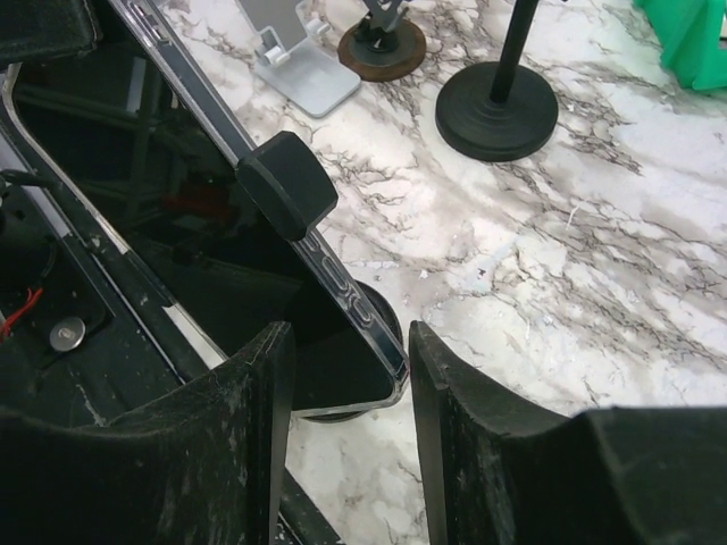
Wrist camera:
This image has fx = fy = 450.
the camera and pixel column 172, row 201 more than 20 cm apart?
No
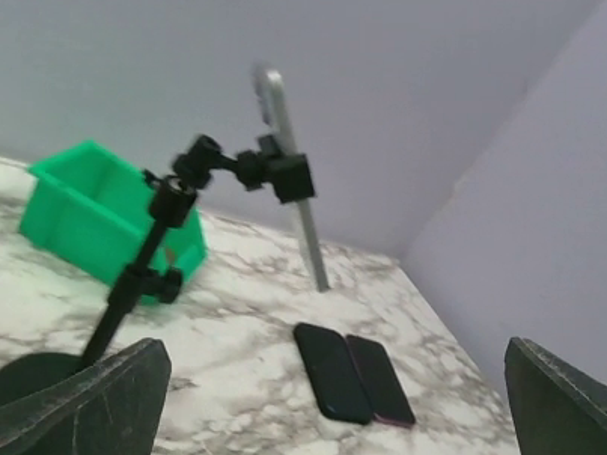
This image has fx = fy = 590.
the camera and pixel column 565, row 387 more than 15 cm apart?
No
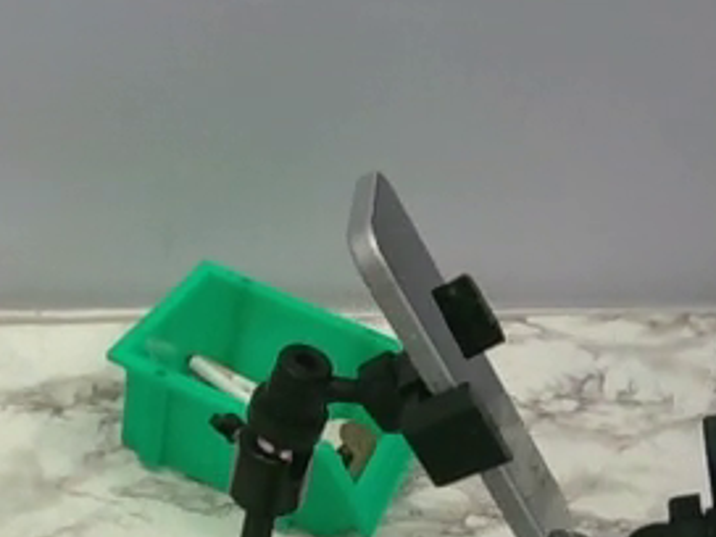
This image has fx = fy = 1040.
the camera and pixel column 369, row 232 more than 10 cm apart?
Yes
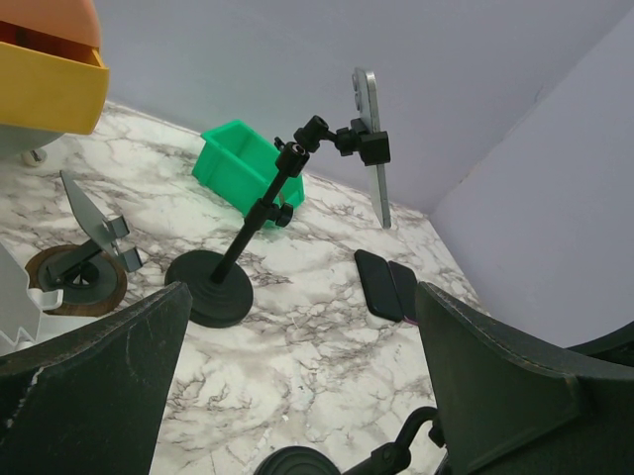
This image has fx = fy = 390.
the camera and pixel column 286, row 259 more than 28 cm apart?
Yes
